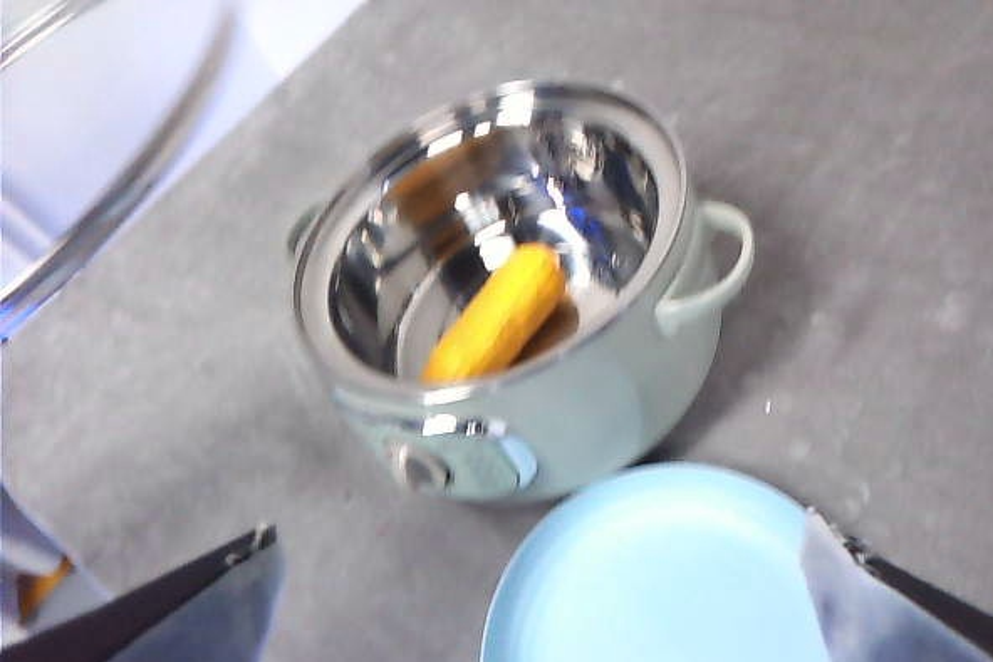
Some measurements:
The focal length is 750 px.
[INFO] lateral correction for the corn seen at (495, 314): left
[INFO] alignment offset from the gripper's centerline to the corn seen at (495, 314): left 32 mm; down 44 mm
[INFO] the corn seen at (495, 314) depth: 454 mm
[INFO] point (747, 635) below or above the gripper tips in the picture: below
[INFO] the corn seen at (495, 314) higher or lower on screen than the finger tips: higher
